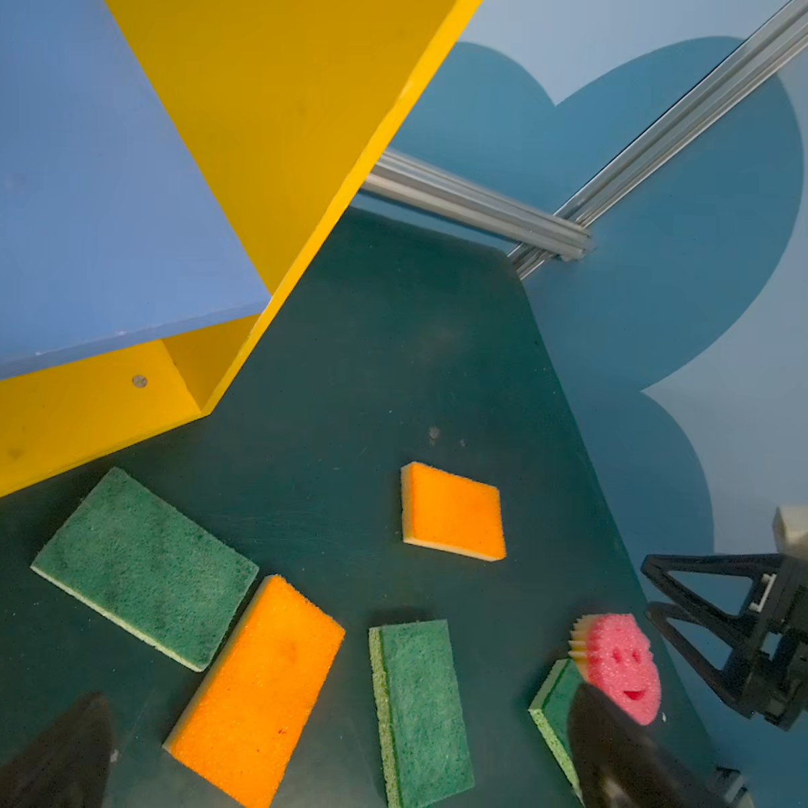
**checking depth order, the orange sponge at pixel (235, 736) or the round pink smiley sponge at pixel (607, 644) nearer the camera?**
orange sponge

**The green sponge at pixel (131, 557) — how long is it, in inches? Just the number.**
4.5

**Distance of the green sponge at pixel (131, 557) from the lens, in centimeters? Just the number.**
27.6

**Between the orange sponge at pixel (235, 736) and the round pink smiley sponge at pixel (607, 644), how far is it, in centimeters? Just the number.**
38.8

